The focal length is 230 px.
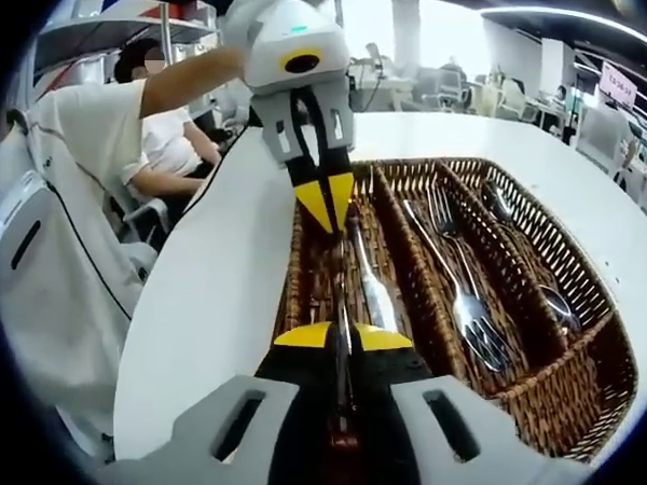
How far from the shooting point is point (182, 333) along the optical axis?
16.9 centimetres

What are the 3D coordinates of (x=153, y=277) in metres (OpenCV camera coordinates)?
(-0.207, 0.047, 0.220)

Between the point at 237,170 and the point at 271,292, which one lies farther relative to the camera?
the point at 237,170

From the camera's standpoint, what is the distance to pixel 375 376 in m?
0.070

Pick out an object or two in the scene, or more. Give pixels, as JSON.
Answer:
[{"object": "white shirt", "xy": [83, 137]}]

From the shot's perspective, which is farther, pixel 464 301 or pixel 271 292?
pixel 271 292

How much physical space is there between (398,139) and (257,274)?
392mm

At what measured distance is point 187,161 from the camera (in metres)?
0.766

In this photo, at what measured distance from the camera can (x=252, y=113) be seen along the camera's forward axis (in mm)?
166

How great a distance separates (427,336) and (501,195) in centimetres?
20.6

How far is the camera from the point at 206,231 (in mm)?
274

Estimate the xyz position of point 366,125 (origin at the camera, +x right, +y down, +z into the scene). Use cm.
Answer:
(10.7, -30.0, 52.4)

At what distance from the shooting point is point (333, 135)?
0.167 m

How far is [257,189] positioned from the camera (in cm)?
33.8

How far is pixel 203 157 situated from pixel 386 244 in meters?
0.972

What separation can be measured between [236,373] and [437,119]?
0.738m

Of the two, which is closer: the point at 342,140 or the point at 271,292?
the point at 342,140

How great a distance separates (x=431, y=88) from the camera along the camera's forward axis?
227.6cm
